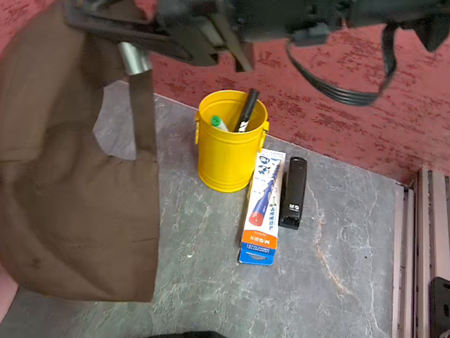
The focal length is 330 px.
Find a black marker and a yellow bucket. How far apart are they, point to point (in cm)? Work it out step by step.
Black marker: at (252, 95), depth ≈ 47.2 cm
Yellow bucket: at (226, 150), depth ≈ 45.4 cm
Offset in the image plane ≈ 8.4 cm
Depth offset = 47.2 − 45.4 = 1.8 cm
Straight-line distance = √(offset in the image plane² + depth offset²) = √(8.4² + 1.8²) = 8.6 cm
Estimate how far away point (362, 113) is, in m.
0.58
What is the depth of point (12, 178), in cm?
19.7
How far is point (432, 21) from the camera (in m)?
0.16
